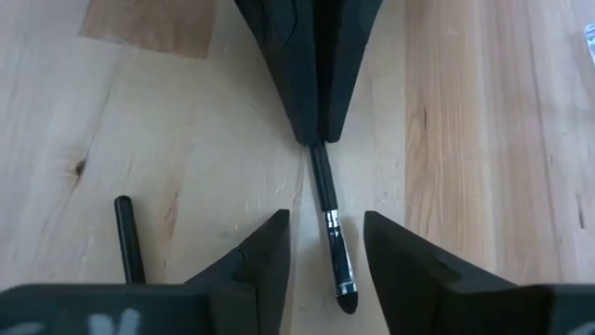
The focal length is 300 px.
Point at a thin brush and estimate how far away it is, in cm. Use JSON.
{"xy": [346, 288], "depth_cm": 10.3}
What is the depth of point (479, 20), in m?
0.152
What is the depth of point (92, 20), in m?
0.107
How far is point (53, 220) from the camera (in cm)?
9.1
